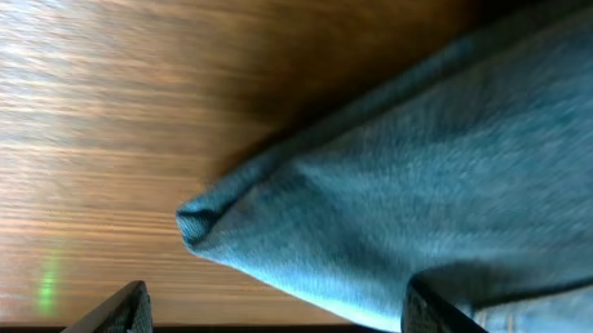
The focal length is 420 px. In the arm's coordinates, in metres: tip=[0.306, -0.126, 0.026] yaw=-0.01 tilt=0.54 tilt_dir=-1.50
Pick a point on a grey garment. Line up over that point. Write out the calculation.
Grey garment: pixel (495, 178)
Going straight down, the gripper lands at: (273, 211)
Error right in the image ~ 0.052 m
Error up in the image ~ 0.014 m
Image right, in the arm's axes = (cos(yaw), sin(yaw)) = (cos(-0.01), sin(-0.01)) = (1.000, -0.010)
Image up, in the arm's axes = (-sin(yaw), cos(yaw)) = (0.010, 1.000)
Move = error right * image right + error up * image up = 0.052 * (1.000, -0.010) + 0.014 * (0.010, 1.000) = (0.052, 0.013) m
Goal = tip + move = (0.306, -0.126) + (0.052, 0.013) = (0.358, -0.113) m
Length of the move = sqrt(0.052**2 + 0.013**2) = 0.054 m
Lined up before moving (within 0.02 m)? 0.054 >= 0.02, so no
